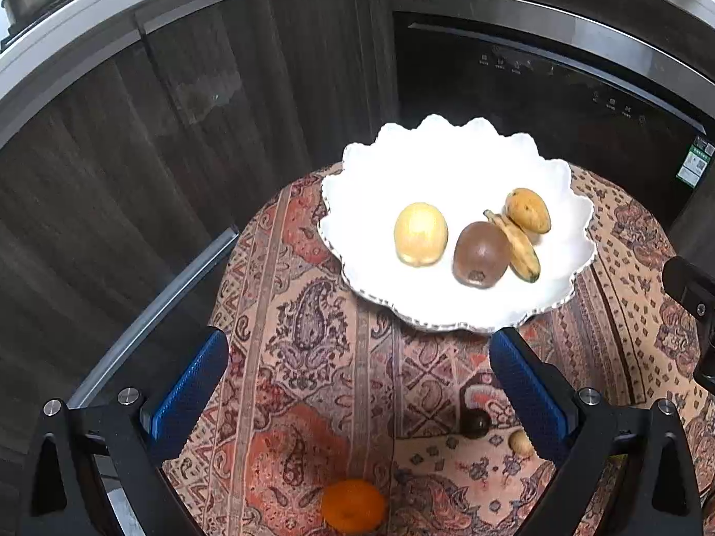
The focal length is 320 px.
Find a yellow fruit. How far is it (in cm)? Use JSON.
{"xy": [421, 234], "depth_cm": 29.2}
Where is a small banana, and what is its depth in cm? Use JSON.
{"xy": [518, 246], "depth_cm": 29.1}
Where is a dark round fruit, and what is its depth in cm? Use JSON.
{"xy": [476, 424], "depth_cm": 22.2}
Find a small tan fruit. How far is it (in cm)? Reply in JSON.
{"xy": [519, 442], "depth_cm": 19.3}
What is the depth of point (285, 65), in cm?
40.9
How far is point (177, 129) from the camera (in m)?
0.326
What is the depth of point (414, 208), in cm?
30.2
